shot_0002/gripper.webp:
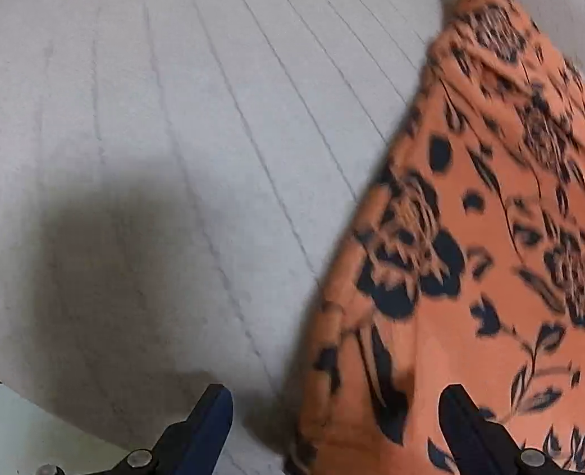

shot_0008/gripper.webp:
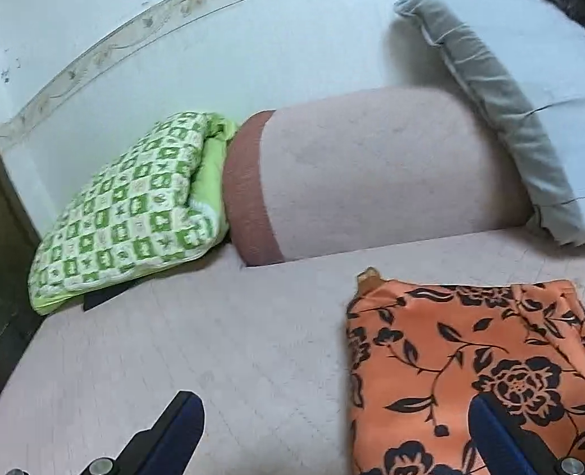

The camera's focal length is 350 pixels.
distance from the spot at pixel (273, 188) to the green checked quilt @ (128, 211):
25.5 centimeters.
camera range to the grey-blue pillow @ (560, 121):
34.9 centimeters.
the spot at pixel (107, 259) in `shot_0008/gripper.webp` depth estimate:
53.5 centimeters.
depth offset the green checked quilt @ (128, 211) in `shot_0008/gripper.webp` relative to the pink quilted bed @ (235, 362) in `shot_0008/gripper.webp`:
16.7 centimeters.
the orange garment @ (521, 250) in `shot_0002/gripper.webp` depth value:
15.0 centimeters.
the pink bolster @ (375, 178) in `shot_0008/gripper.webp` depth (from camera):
50.5 centimeters.
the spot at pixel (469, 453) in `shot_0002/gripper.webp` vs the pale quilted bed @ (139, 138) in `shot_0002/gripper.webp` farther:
The pale quilted bed @ (139, 138) in `shot_0002/gripper.webp`.
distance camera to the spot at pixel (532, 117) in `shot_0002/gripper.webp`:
21.4 centimeters.
